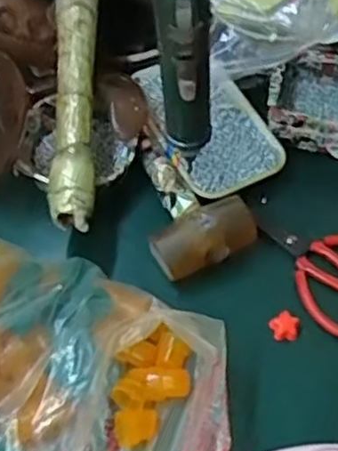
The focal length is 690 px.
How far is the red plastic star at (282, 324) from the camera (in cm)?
61.5
